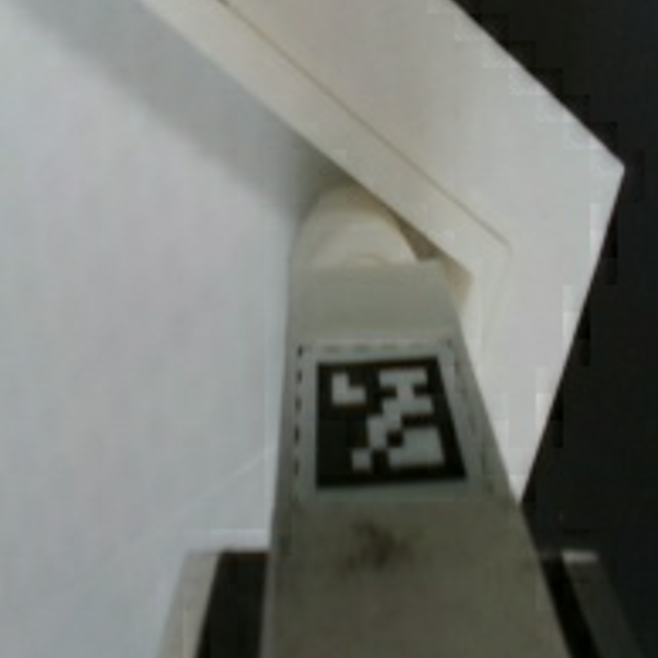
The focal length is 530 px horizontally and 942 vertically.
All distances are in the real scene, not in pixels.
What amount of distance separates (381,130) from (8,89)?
0.089m

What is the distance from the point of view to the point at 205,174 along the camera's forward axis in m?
0.138

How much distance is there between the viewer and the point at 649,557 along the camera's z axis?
6.86 inches

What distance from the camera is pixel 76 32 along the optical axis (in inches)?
5.08

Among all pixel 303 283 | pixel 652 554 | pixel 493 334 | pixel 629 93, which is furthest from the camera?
pixel 652 554

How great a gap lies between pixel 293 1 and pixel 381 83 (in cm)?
2.0

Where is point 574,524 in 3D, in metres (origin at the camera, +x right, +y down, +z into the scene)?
(0.078, 0.035, 0.169)

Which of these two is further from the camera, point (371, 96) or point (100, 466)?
point (100, 466)

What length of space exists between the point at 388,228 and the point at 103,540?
95 millimetres

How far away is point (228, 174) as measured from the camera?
0.138 m

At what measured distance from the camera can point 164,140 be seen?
13.5cm

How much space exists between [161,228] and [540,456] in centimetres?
11.7

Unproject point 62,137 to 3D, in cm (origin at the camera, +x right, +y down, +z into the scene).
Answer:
(-6.5, -2.6, 13.3)

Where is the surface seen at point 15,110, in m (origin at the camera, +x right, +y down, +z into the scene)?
(-0.075, -0.029, 0.131)

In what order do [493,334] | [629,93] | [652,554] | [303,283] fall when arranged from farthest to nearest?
[652,554] → [629,93] → [493,334] → [303,283]

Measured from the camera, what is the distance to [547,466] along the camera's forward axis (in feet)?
0.539

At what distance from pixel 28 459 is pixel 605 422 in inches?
6.55

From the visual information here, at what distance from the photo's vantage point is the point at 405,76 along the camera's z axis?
0.111m

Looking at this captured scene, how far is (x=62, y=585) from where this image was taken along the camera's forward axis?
0.155 metres

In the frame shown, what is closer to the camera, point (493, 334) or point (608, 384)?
point (493, 334)

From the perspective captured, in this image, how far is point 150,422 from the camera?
0.149 m

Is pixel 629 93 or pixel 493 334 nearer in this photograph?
pixel 493 334

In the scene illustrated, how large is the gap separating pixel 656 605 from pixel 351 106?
148 millimetres
